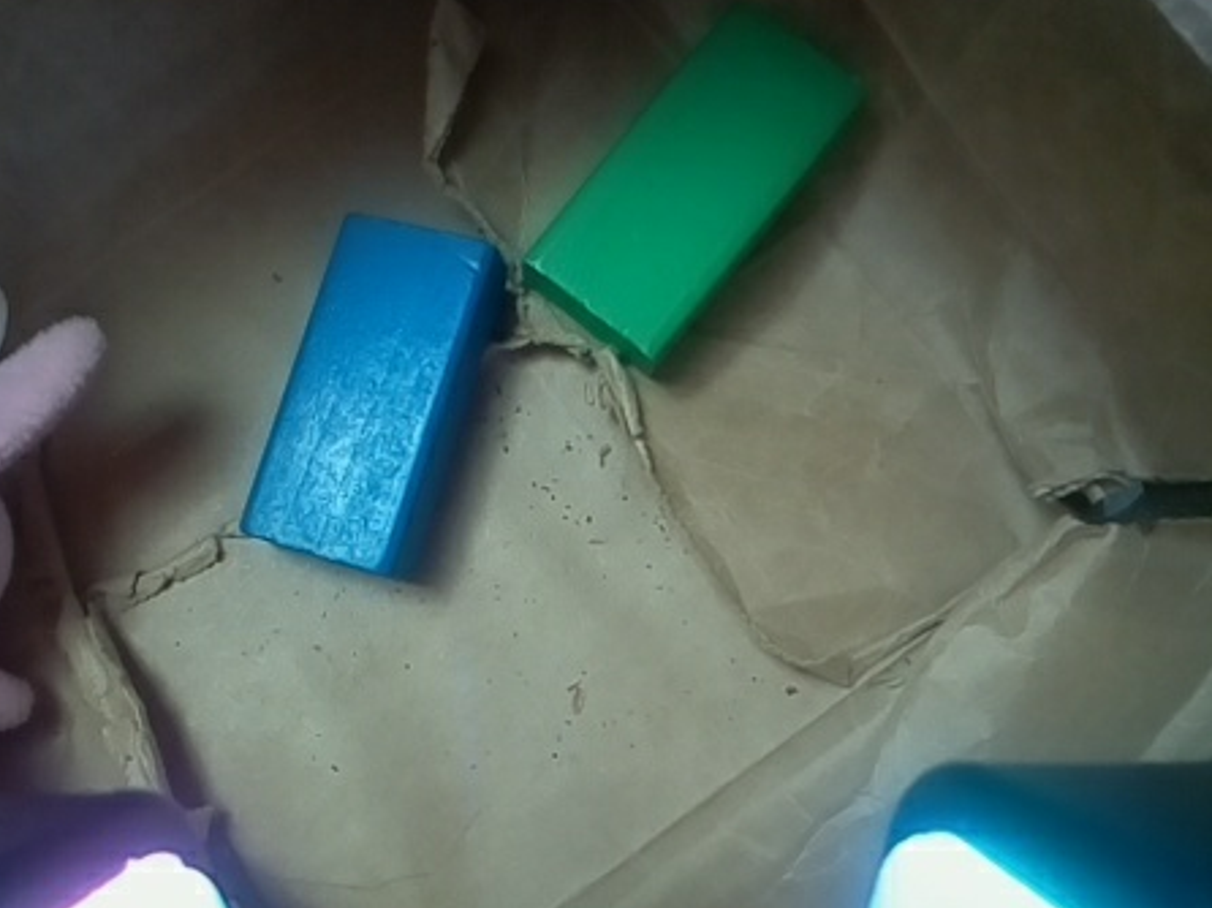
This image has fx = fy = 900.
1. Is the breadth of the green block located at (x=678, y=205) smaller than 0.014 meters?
no
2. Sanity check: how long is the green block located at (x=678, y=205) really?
Best guess, 0.065 meters.
